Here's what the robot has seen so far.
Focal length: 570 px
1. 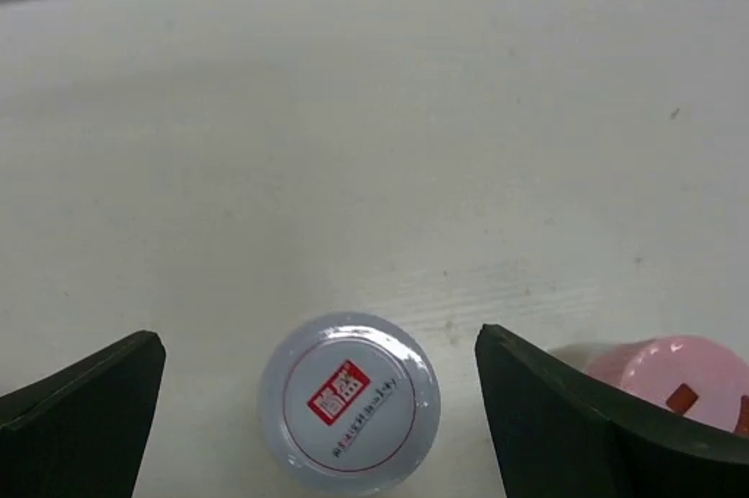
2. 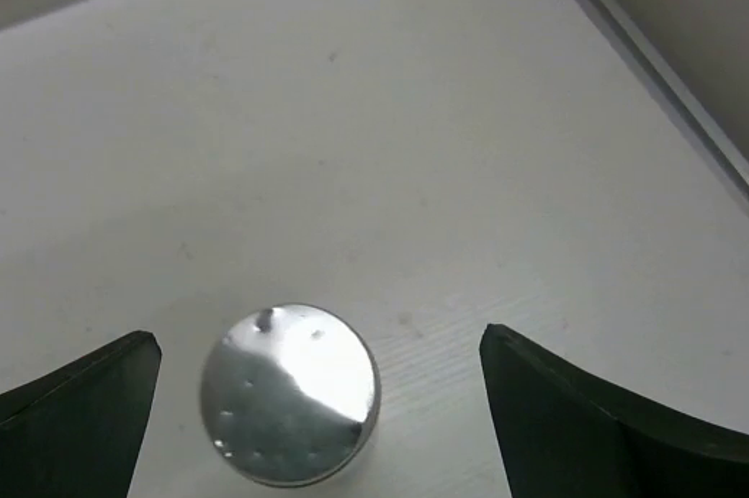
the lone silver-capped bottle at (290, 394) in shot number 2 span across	6 centimeters
